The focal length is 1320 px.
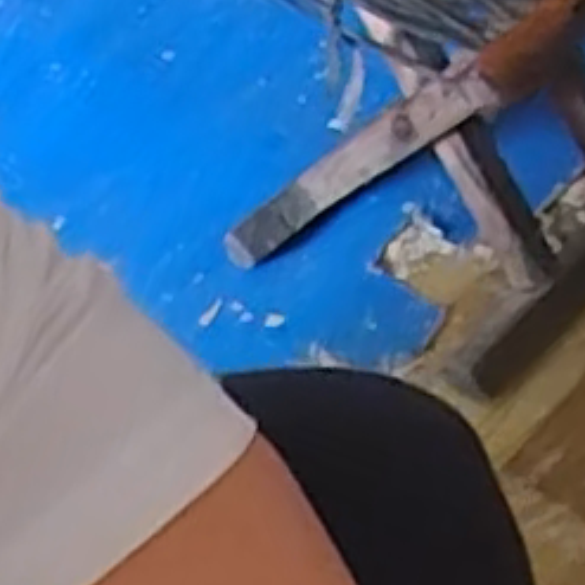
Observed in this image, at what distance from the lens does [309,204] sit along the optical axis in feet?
3.58

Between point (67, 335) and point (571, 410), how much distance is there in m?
0.79

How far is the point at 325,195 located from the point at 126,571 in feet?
2.73

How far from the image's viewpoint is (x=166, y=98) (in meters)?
1.41

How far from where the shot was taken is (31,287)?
0.893 ft

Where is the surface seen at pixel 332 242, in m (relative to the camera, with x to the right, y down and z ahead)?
(0.034, -0.041, 1.102)

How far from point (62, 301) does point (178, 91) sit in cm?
114.5

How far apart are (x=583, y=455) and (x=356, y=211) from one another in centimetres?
28.1

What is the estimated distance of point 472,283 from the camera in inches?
41.43

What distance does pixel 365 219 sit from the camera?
108.8cm

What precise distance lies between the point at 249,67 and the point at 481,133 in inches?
14.84

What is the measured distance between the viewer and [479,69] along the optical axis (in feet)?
2.53

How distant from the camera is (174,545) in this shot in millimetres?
260

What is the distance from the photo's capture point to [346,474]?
369 mm

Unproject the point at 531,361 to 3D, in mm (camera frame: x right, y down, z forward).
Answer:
(189, 54, 1037)

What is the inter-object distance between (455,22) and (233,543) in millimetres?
576

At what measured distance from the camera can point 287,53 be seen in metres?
1.24

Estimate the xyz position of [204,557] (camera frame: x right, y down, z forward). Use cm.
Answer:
(-1.7, 5.1, 26.2)
